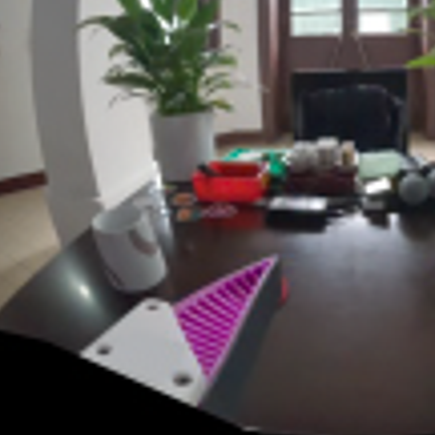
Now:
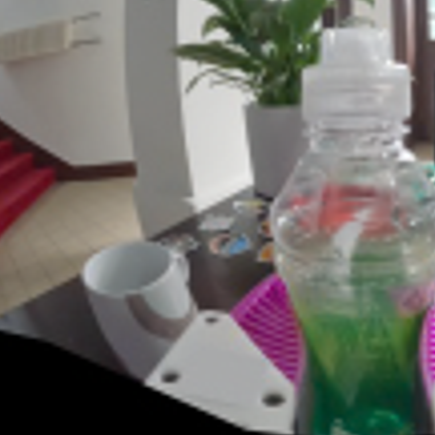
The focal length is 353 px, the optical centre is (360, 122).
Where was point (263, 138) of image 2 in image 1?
[166, 139]
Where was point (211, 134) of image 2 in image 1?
[108, 139]
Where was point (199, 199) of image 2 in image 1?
[106, 197]
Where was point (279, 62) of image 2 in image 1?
[175, 84]
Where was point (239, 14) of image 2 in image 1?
[147, 50]
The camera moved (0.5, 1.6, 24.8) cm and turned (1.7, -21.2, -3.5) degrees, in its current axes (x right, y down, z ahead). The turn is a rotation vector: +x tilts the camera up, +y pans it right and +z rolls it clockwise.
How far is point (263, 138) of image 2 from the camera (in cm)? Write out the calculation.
Same point in image 1: (166, 139)
Lens distortion: too large to triangulate
Depth by eye ≈ 55.8 cm
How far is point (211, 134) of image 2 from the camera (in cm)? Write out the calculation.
Same point in image 1: (108, 139)
Lens distortion: too large to triangulate
Depth by eye ≈ 125.8 cm
